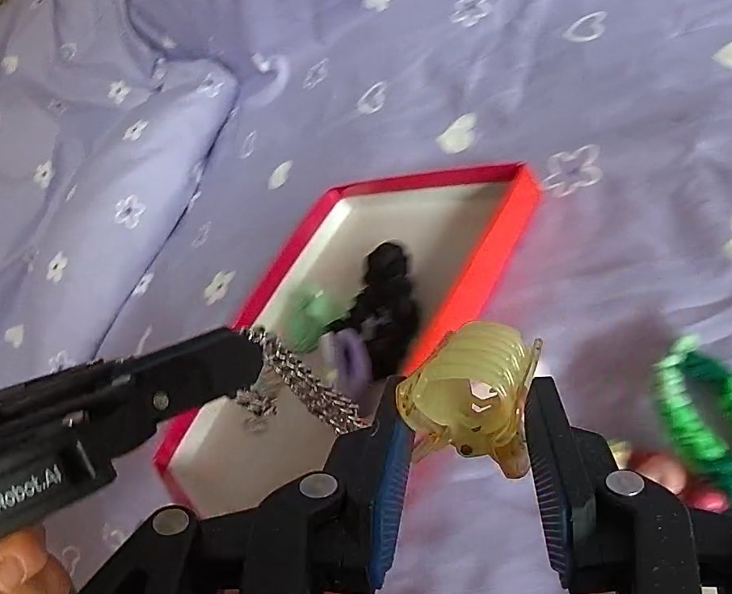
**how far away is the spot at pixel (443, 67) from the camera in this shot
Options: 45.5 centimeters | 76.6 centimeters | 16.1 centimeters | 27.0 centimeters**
45.5 centimeters

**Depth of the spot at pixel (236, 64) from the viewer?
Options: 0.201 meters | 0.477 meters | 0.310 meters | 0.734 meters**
0.734 meters

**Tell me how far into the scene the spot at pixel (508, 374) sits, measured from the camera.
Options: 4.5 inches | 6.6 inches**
4.5 inches

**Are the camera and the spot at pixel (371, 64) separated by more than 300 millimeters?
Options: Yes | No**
Yes

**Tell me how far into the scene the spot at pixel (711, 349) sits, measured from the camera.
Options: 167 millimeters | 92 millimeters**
167 millimeters

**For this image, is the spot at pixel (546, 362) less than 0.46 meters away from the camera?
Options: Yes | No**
Yes

